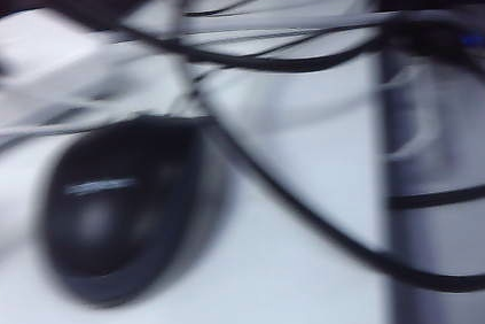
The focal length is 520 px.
- I'm about to grab the black mouse near (x=123, y=194). How wide is it? Use inches.
- Around 2.1 inches, I'd say.
